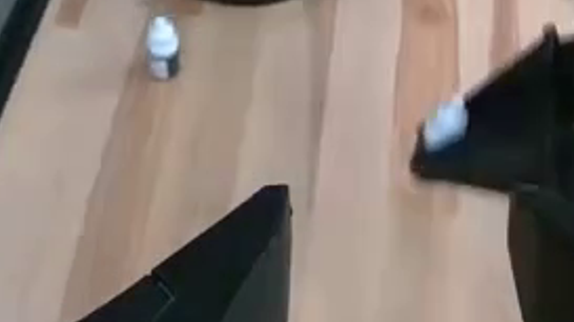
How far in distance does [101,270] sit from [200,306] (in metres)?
0.32

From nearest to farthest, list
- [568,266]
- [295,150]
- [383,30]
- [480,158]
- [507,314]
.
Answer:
[568,266] < [480,158] < [507,314] < [295,150] < [383,30]

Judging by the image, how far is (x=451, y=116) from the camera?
0.30 m

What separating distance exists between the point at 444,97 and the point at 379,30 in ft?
0.22

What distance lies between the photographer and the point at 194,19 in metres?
0.45

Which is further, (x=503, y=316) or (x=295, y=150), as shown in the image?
(x=295, y=150)

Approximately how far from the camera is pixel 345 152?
416 mm

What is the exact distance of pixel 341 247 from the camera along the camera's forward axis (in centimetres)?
38.9

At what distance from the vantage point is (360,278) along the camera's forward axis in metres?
0.38

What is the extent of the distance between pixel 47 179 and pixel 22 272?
2.08 inches

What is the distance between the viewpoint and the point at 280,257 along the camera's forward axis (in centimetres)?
9.1

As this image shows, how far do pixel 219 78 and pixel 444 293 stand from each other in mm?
187

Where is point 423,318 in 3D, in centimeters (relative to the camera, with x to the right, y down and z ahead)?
(7.5, 8.5, 37.4)

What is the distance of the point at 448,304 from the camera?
0.38 metres

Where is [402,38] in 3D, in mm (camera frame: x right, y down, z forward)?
(80, -84, 460)

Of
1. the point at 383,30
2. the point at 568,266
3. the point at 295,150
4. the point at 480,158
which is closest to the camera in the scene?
the point at 568,266

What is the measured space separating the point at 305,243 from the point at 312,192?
31mm

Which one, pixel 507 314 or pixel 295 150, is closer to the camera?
pixel 507 314

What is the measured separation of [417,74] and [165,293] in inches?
15.49

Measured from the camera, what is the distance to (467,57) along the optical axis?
0.46m

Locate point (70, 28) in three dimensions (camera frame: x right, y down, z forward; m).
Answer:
(-0.136, -0.084, 0.441)

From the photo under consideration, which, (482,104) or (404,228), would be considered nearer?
(482,104)

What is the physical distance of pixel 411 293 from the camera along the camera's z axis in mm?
380
